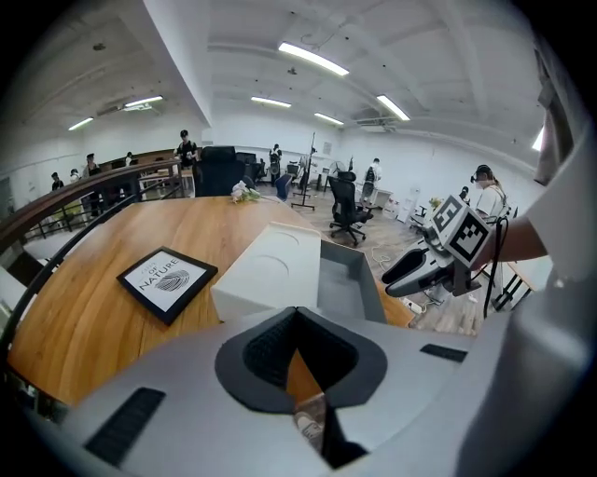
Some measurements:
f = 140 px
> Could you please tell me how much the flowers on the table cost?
Sorry, the photo can't show that.
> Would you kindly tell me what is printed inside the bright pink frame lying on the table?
The frame is actually black rather than pink, and the print inside includes the word "NATURE".
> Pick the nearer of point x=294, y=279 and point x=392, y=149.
point x=294, y=279
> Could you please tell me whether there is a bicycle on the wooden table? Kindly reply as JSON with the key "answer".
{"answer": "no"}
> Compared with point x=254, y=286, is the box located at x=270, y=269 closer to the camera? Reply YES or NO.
NO
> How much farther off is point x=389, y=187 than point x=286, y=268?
367.5 cm
